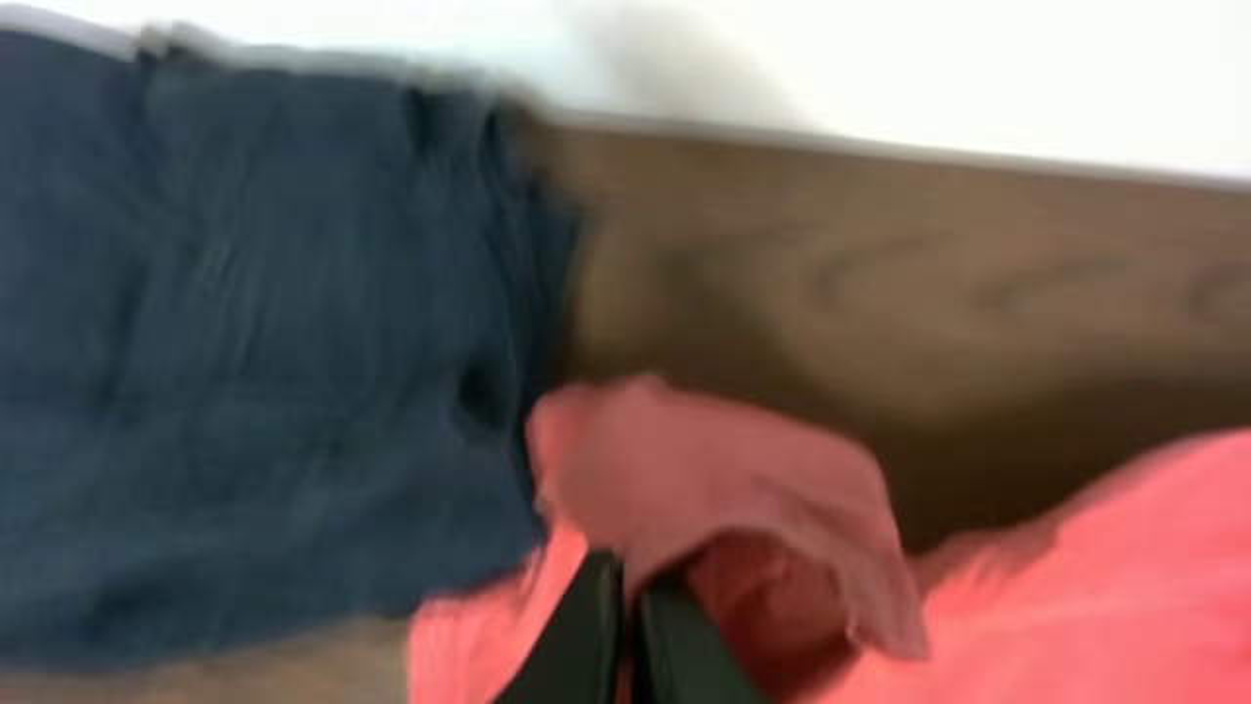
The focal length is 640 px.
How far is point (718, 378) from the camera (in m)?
0.365
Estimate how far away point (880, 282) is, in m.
0.388
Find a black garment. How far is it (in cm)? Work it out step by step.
Location: (288, 237)
Endpoints: (286, 73), (286, 632)
Size in the image = 632 - 73 = 559 px
True size ≈ 23.2 cm
Depth = focal length * true size / size in the image = 640 * 23.2 / 559 = 26.6 cm
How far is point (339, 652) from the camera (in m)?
0.313
